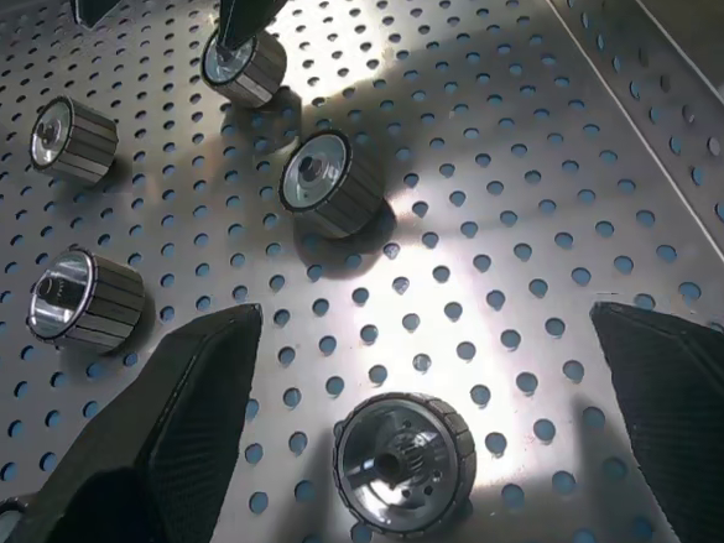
Could you estimate how far the point at (326,79) is from the camera? Tell me briefly.

Approximately 22.9 centimeters.

Okay, how far behind the point at (152,537) does the point at (530,262) sit? Tell me briefly.

The point at (530,262) is farther by 10.0 centimeters.

Compute the depth of the point at (107,79) in camera coordinates. Tell me briefly.

I'd estimate 26.6 centimeters.

